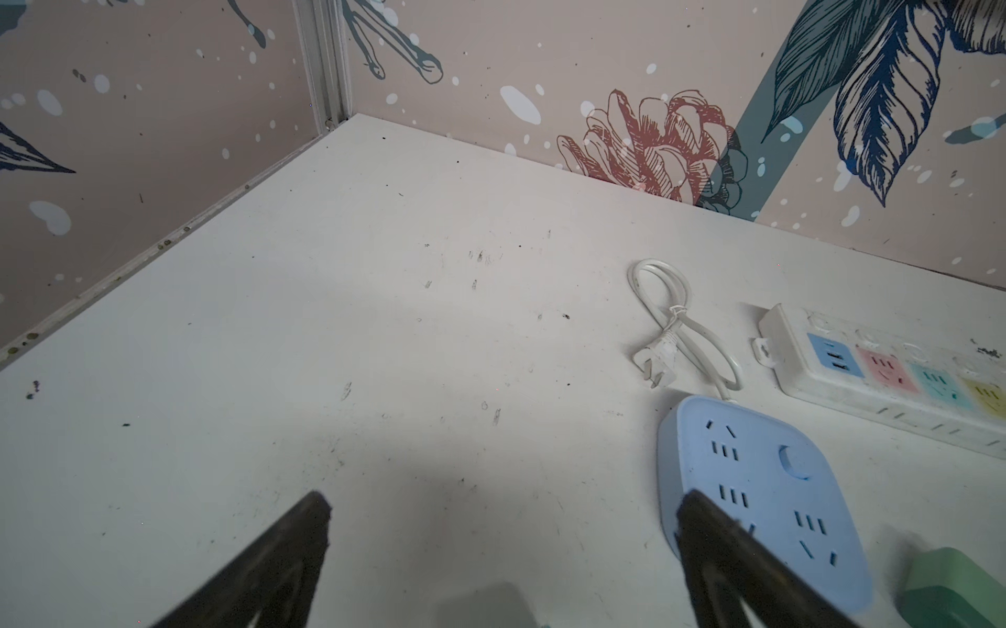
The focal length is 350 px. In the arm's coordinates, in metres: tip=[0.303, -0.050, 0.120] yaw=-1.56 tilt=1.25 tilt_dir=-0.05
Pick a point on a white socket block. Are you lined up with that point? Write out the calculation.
White socket block: at (854, 365)
Where the gripper would land, going straight down: (454, 587)
Offset right in the picture ~ 0.303 m
Offset up in the picture ~ 0.133 m
Picture right, in the arm's axes = (cos(yaw), sin(yaw)) = (cos(-1.56), sin(-1.56)) = (0.011, -1.000)
Picture up, in the arm's axes = (-sin(yaw), cos(yaw)) = (1.000, 0.011)
Move = offset right * picture right + offset up * picture up = 0.303 * (0.011, -1.000) + 0.133 * (1.000, 0.011) = (0.136, -0.302) m
Target = tip + move = (0.303, -0.050) + (0.136, -0.302) = (0.439, -0.352) m
Distance to move = sqrt(0.136**2 + (-0.302)**2) = 0.331 m
Lined up (within 0.02 m)? 0.331 >= 0.02, so no
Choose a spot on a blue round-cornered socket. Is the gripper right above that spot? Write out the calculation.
Blue round-cornered socket: at (731, 452)
Where the gripper would land, going straight down: (454, 587)
Offset right in the picture ~ 0.158 m
Offset up in the picture ~ 0.059 m
Picture right, in the arm's axes = (cos(yaw), sin(yaw)) = (cos(-1.56), sin(-1.56)) = (0.011, -1.000)
Picture up, in the arm's axes = (-sin(yaw), cos(yaw)) = (1.000, 0.011)
Move = offset right * picture right + offset up * picture up = 0.158 * (0.011, -1.000) + 0.059 * (1.000, 0.011) = (0.061, -0.157) m
Target = tip + move = (0.303, -0.050) + (0.061, -0.157) = (0.364, -0.207) m
Distance to move = sqrt(0.061**2 + (-0.157)**2) = 0.168 m
Lined up (within 0.02 m)? 0.168 >= 0.02, so no
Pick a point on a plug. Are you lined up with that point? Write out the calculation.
Plug: at (655, 358)
Where the gripper would land, going straight down: (454, 587)
Offset right in the picture ~ 0.140 m
Offset up in the picture ~ 0.131 m
Picture right, in the arm's axes = (cos(yaw), sin(yaw)) = (cos(-1.56), sin(-1.56)) = (0.011, -1.000)
Picture up, in the arm's axes = (-sin(yaw), cos(yaw)) = (1.000, 0.011)
Move = offset right * picture right + offset up * picture up = 0.140 * (0.011, -1.000) + 0.131 * (1.000, 0.011) = (0.133, -0.139) m
Target = tip + move = (0.303, -0.050) + (0.133, -0.139) = (0.436, -0.189) m
Distance to move = sqrt(0.133**2 + (-0.139)**2) = 0.192 m
Lined up (within 0.02 m)? 0.192 >= 0.02, so no
